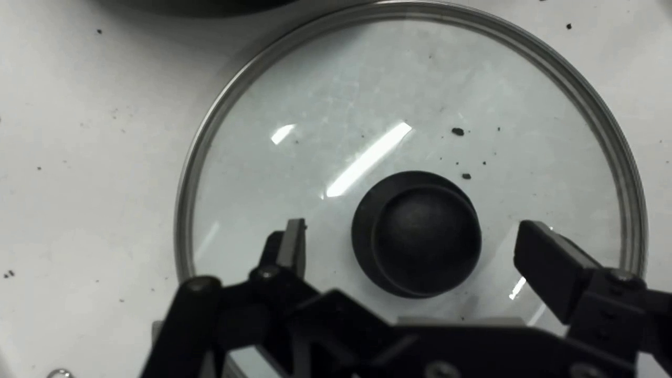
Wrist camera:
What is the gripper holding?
Nothing; its jaws are open.
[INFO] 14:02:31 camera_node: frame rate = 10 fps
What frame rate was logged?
The logged frame rate was 10 fps.
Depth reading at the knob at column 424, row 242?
161mm
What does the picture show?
A robot gripper is positioned over a round glass lid with a metal rim and a black knob, lying on a white surface scattered with dark specks.
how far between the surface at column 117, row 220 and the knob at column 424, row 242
176mm
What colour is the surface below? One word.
White
